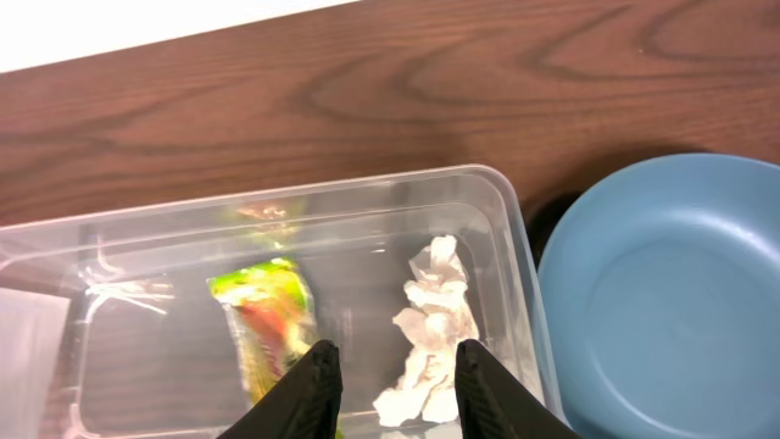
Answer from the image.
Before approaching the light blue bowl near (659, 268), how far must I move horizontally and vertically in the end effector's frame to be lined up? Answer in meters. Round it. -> right 0.18 meters, then down 0.07 meters
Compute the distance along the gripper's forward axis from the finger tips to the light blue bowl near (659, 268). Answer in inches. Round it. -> 6 inches
